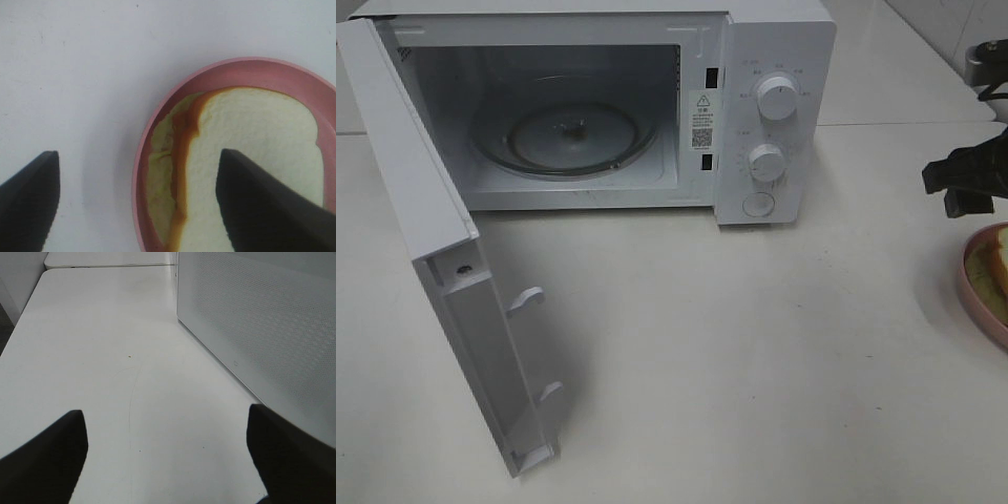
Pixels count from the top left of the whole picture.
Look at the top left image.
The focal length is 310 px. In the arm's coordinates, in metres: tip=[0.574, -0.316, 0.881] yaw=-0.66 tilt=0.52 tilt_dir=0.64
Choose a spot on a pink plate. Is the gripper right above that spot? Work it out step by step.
Pink plate: pixel (238, 67)
Spot straight below the gripper: (110, 152)
Error right in the image: about 0.104 m
Error up in the image: about 0.072 m
Image right, in the arm's axes = (cos(yaw), sin(yaw)) = (cos(-0.66), sin(-0.66)) = (0.790, -0.613)
Image up, in the arm's axes = (-sin(yaw), cos(yaw)) = (0.613, 0.790)
Move = error right * image right + error up * image up = 0.104 * (0.790, -0.613) + 0.072 * (0.613, 0.790) = (0.126, -0.007) m
New position = tip + move = (0.574, -0.316) + (0.126, -0.007) = (0.700, -0.323) m
Distance to move = sqrt(0.126^2 + (-0.007)^2) = 0.126 m
Lined up (within 0.02 m)? 0.126 >= 0.02, so no
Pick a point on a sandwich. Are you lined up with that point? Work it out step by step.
Sandwich: pixel (249, 141)
Spot straight below the gripper: (110, 152)
Error right in the image: about 0.093 m
Error up in the image: about 0.012 m
Image right, in the arm's axes = (cos(yaw), sin(yaw)) = (cos(-0.66), sin(-0.66)) = (0.790, -0.613)
Image up, in the arm's axes = (-sin(yaw), cos(yaw)) = (0.613, 0.790)
Move = error right * image right + error up * image up = 0.093 * (0.790, -0.613) + 0.012 * (0.613, 0.790) = (0.081, -0.048) m
New position = tip + move = (0.574, -0.316) + (0.081, -0.048) = (0.655, -0.364) m
Distance to move = sqrt(0.081^2 + (-0.048)^2) = 0.094 m
Lined up (within 0.02 m)? 0.094 >= 0.02, so no
